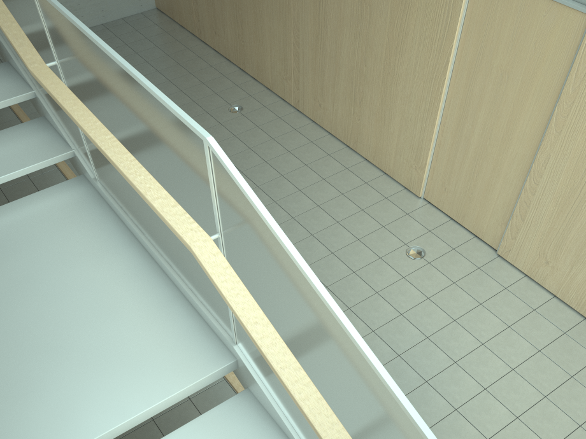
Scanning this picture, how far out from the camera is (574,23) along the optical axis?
4.16 meters

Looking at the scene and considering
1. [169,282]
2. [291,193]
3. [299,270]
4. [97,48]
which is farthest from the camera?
[291,193]

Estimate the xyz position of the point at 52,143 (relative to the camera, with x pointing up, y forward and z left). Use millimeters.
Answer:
(442, 3533, 1465)

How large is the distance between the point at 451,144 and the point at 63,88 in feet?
12.2

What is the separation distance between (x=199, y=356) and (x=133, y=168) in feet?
2.81

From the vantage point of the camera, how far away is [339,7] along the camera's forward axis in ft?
19.8

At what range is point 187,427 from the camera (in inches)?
90.4

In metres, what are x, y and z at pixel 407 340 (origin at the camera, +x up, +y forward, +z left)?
(-0.99, 4.47, -0.96)

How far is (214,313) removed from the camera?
98.4 inches

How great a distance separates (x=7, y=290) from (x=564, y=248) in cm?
416

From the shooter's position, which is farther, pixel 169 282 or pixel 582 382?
pixel 582 382

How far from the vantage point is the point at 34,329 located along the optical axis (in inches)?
101

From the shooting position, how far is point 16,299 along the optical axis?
272cm

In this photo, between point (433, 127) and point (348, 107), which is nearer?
point (433, 127)

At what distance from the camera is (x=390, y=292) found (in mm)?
4907

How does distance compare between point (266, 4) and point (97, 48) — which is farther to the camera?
point (266, 4)

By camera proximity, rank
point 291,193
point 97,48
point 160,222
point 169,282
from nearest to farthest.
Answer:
point 97,48 < point 160,222 < point 169,282 < point 291,193

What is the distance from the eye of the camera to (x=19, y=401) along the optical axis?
2.24 metres

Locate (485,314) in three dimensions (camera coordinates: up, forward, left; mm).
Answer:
(-809, 4697, -1673)

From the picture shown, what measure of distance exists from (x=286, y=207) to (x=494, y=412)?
2.95 metres

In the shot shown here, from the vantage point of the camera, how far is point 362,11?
5.80 m

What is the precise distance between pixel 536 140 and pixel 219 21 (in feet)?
16.2

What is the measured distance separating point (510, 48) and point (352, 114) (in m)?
2.07
